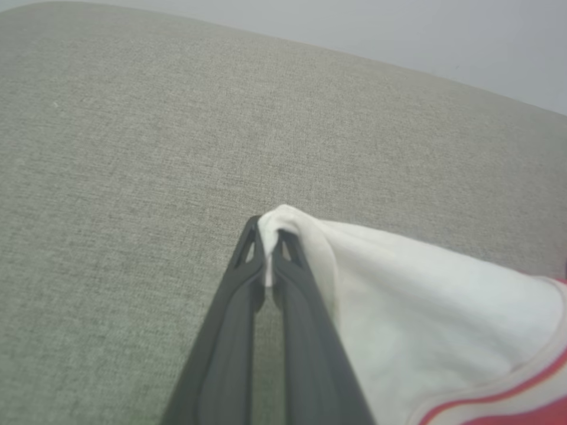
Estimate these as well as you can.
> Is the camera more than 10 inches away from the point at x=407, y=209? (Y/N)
N
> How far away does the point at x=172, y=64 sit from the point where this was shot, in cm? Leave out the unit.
24.3
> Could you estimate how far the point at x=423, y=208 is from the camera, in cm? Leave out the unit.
18.6
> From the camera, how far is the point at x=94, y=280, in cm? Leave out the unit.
12.4
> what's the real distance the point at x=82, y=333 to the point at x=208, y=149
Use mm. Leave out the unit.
117
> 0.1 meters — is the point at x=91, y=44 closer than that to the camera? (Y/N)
N
